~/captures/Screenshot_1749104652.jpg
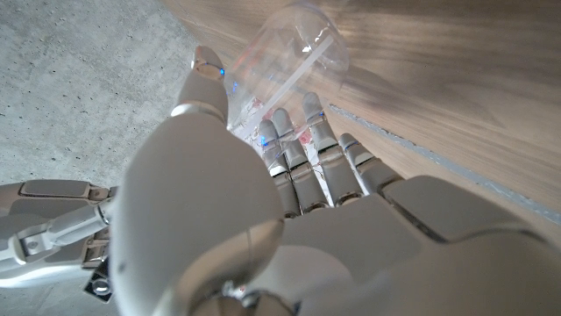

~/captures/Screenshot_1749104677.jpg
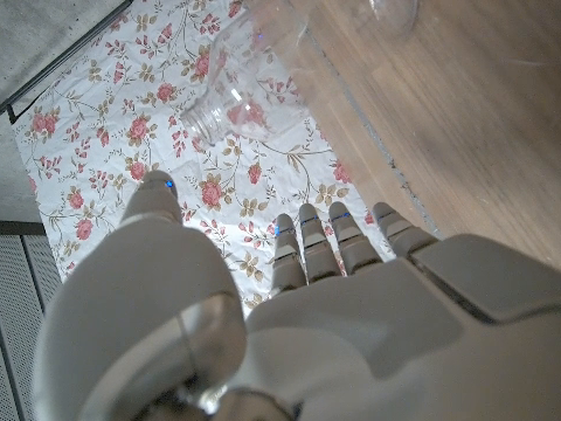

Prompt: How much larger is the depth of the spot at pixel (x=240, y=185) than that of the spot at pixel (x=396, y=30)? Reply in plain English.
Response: 461 mm behind.

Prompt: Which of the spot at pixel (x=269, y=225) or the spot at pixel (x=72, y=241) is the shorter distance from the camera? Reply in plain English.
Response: The nearer one is the spot at pixel (x=269, y=225).

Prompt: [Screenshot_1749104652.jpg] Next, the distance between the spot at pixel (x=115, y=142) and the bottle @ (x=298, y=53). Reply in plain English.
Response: Around 844 mm, point to point.

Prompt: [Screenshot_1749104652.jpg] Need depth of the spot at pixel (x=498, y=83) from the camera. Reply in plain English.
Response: Looks like 96 mm.

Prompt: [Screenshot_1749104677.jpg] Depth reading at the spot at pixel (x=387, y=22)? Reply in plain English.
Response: Depth: 171 mm.

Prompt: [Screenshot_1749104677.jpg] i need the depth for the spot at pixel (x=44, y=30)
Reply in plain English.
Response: Around 761 mm.

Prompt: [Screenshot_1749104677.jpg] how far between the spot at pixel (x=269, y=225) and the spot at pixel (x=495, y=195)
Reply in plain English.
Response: About 467 mm, straight-line.

